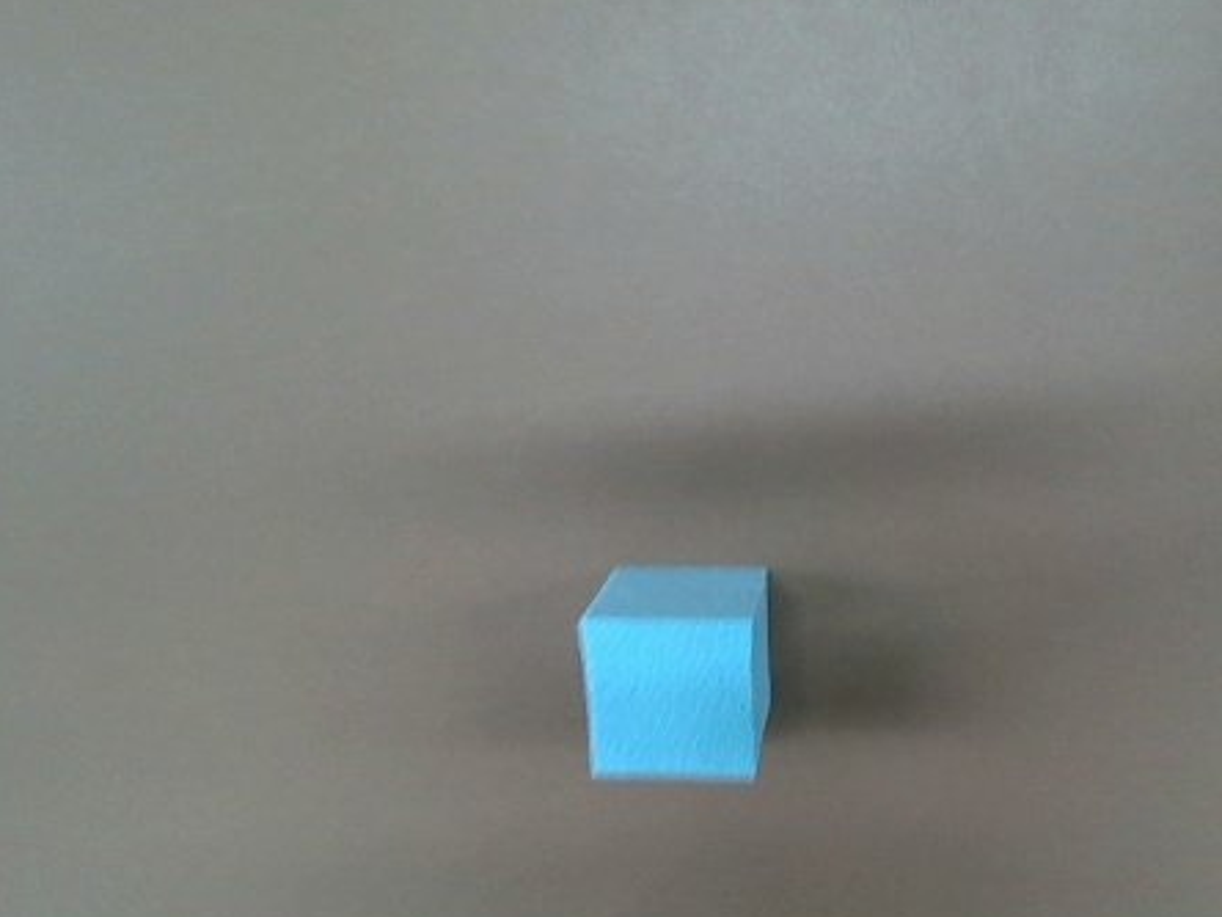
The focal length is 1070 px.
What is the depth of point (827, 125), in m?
0.35
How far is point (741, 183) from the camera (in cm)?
36.3
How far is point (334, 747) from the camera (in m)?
0.46
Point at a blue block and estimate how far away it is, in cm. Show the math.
Pixel: (675, 643)
Edges: (674, 568), (674, 777)
Size in the image = 777 - 568 = 209 px
True size ≈ 7.8 cm
Depth = focal length * true size / size in the image = 1070 * 7.8 / 209 = 39.9 cm
